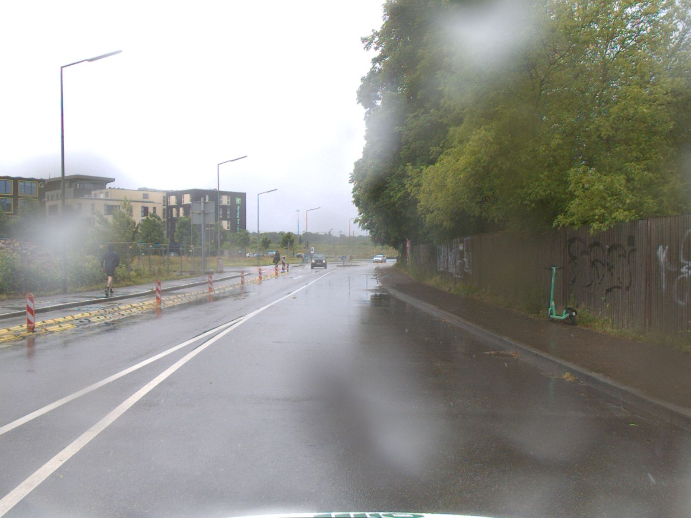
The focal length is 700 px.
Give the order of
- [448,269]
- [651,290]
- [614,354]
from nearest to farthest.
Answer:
[614,354]
[651,290]
[448,269]

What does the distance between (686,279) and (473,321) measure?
4793 millimetres

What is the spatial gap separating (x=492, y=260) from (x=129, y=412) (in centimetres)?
1793

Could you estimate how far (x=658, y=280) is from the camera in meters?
12.3

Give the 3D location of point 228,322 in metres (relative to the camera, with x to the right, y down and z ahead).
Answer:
(-2.57, 1.33, 15.30)

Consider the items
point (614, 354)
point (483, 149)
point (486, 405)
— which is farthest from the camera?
point (483, 149)

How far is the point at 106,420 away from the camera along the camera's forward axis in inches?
246

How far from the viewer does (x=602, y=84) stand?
50.3 feet

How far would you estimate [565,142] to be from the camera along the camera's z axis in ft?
51.8

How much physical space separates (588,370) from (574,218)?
588 cm

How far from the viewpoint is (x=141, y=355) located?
10.1m

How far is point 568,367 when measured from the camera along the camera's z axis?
9680 millimetres

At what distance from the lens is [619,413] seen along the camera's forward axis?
7065 millimetres

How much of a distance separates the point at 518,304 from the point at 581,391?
10886mm

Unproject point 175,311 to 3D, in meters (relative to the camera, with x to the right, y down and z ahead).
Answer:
(-5.28, 1.56, 21.58)

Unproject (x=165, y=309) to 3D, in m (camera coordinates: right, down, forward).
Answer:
(-5.60, 1.49, 21.61)

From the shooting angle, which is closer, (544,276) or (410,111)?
(544,276)

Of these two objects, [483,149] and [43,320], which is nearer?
[43,320]

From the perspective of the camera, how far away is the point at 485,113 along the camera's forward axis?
16.2 metres

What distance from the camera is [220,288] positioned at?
99.0ft

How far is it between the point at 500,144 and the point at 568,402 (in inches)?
377

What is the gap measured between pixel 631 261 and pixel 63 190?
21.0 metres

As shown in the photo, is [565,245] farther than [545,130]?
Yes
